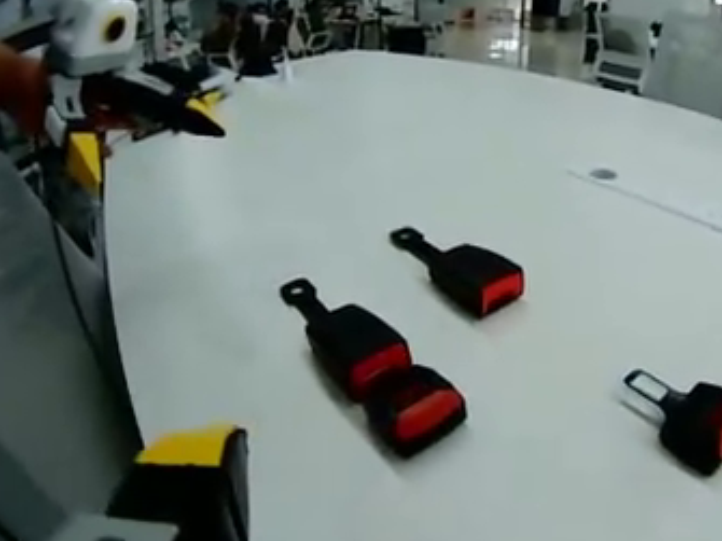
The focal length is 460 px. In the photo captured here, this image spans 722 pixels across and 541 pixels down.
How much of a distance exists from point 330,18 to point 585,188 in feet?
20.987

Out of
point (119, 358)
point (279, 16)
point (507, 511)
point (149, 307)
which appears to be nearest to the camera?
point (507, 511)

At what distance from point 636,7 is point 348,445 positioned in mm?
5753

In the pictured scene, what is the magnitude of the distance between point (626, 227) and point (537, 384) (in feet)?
0.844

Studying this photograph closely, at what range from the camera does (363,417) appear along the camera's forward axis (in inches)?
11.17

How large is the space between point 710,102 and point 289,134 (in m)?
0.985

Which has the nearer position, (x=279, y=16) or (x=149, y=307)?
(x=149, y=307)

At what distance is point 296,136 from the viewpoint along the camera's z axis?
807mm

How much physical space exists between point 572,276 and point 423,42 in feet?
18.814

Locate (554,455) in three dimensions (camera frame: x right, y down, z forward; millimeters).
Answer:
(107, 112, 234)

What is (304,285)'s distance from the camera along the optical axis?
1.325 ft

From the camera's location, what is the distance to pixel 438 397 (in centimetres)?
25.0

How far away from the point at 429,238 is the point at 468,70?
105.0cm

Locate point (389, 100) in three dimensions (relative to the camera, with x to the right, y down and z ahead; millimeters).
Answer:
(52, -388, 994)

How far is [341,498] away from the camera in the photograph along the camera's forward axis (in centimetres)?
23.6

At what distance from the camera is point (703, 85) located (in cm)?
81.8

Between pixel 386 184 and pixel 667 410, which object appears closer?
pixel 667 410

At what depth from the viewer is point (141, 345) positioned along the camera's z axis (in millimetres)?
363

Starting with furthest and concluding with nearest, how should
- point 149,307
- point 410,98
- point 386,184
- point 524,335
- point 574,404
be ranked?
point 410,98 > point 386,184 > point 149,307 > point 524,335 > point 574,404

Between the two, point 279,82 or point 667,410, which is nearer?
point 667,410

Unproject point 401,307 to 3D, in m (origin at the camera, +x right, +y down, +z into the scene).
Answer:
(0.033, 0.030, 0.371)

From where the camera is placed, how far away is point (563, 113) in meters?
0.826

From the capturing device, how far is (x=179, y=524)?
80 millimetres
